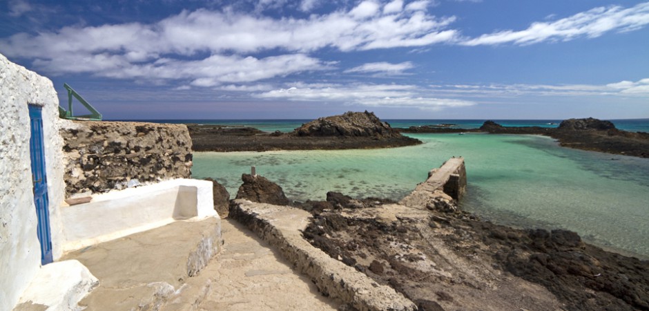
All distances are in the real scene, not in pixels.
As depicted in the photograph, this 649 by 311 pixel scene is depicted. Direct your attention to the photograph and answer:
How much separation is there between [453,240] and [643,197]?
958 cm

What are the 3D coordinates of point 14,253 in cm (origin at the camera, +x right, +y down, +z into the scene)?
(-231, 73, 236)

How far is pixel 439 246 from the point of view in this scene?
6059 mm

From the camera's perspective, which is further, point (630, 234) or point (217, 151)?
point (217, 151)

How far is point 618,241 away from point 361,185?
298 inches

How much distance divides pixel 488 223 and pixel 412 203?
2050 millimetres

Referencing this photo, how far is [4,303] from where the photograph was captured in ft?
7.09

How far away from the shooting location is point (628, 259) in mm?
5922

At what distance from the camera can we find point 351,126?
3509cm

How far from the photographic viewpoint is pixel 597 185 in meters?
12.7

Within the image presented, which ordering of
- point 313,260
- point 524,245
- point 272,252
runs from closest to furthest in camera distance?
point 313,260 → point 272,252 → point 524,245

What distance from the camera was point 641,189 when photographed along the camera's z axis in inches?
474

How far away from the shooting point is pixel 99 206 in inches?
147

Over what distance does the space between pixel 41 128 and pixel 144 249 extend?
5.22 ft

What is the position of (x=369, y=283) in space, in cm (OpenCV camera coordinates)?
(49, 140, 345)

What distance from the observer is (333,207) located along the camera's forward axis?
27.7ft

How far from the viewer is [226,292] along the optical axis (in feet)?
11.3

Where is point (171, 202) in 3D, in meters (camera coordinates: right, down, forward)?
(-2.21, 0.67, 4.57)

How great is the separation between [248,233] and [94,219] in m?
2.46

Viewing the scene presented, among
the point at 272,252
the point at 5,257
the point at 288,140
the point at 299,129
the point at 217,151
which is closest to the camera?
the point at 5,257

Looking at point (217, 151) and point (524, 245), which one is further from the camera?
point (217, 151)

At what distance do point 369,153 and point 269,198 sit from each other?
640 inches

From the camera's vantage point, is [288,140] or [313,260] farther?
[288,140]
